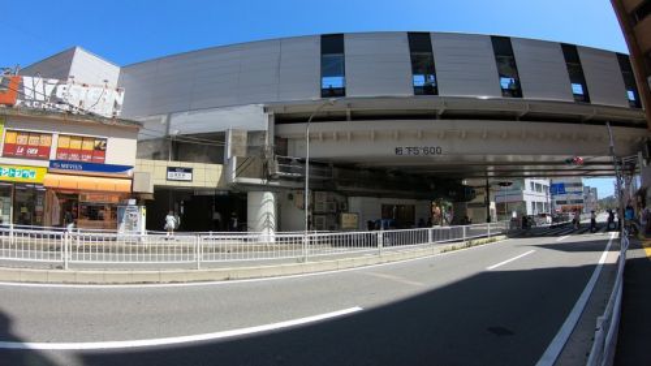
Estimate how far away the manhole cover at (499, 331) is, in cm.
629.7
